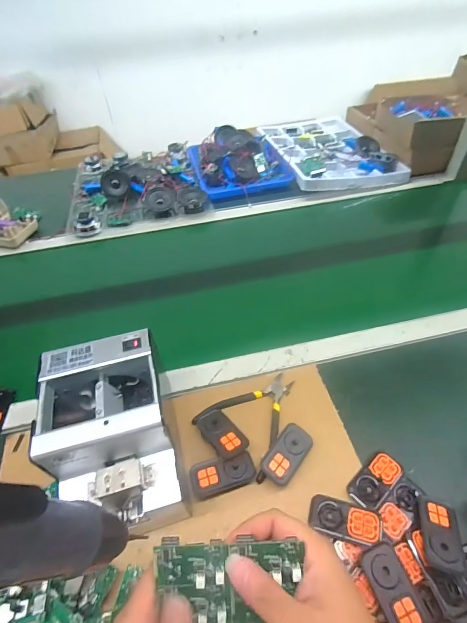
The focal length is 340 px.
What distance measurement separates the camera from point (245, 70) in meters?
2.14

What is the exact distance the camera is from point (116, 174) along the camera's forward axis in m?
0.90

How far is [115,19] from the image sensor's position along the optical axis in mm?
1871

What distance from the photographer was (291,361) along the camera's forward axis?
1.765 feet

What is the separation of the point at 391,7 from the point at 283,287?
173.1 cm

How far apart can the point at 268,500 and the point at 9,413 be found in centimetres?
39.5

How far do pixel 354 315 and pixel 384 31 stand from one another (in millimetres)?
1745

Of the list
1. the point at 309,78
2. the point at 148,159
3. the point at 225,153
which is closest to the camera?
the point at 225,153

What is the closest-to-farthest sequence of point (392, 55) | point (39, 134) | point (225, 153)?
point (225, 153), point (39, 134), point (392, 55)

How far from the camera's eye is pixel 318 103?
226.2 cm

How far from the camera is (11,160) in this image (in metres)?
1.76

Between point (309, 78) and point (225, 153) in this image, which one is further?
point (309, 78)

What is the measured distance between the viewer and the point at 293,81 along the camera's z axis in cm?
219.2

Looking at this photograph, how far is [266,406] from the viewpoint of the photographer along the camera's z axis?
1.565 feet

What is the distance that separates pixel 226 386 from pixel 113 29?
7.440 ft

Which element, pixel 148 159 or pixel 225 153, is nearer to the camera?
pixel 225 153

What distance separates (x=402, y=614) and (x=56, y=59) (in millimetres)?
2510

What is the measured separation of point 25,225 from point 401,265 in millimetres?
1099

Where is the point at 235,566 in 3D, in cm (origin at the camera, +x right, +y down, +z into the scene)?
(0.1, 17.9, 23.8)

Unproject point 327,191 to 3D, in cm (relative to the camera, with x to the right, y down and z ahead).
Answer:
(23.6, -30.1, 84.9)

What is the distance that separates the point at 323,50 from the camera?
2034mm

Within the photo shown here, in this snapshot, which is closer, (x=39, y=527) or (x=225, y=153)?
(x=39, y=527)

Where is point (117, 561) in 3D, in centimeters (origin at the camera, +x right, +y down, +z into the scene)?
(-12.4, 26.8, 36.3)
